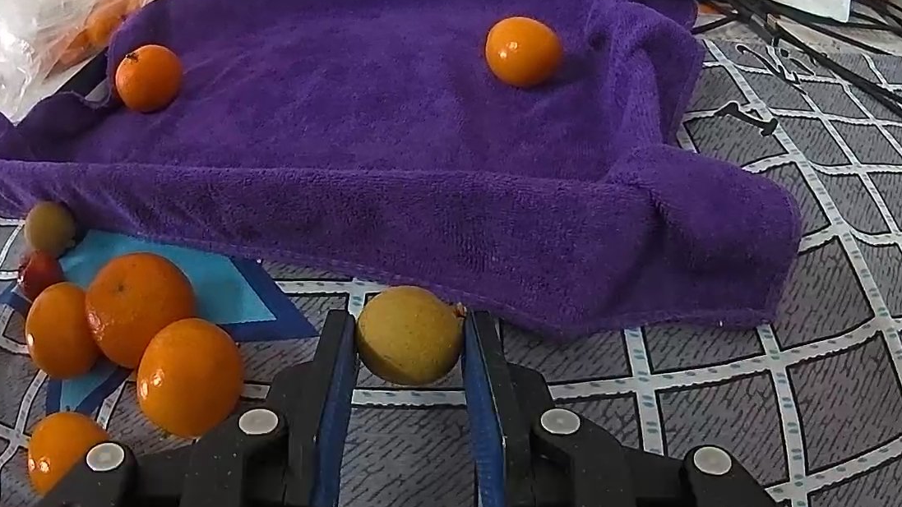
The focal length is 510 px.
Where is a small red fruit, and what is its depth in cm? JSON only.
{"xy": [39, 273], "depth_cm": 17.5}
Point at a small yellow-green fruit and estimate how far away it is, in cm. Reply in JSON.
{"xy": [409, 334], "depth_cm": 10.8}
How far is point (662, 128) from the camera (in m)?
0.154
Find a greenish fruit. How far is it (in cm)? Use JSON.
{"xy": [50, 226], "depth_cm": 19.4}
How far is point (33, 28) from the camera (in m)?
0.342
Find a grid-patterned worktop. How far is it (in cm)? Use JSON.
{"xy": [770, 403], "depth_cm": 10.5}
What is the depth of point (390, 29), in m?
0.289
